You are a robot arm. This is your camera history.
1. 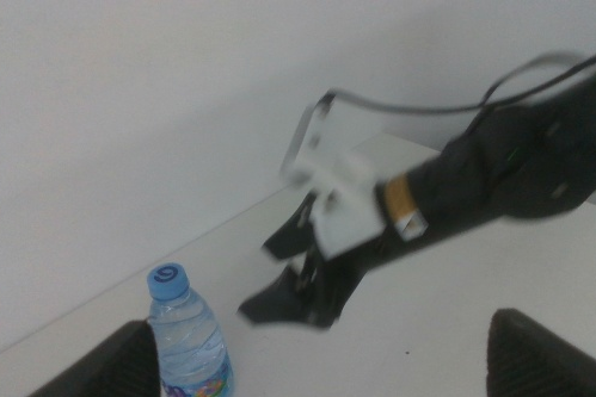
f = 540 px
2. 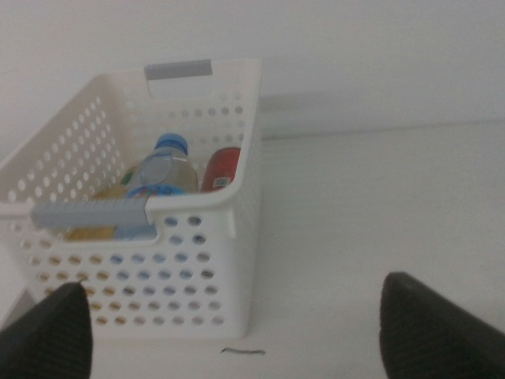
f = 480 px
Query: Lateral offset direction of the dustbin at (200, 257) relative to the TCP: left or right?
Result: left
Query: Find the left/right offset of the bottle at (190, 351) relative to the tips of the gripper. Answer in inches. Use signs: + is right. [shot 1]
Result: -4.1
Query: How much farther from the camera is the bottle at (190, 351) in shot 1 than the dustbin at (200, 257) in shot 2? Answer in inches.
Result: 5.9
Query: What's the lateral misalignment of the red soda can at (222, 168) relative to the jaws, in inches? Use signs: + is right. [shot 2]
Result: -0.1
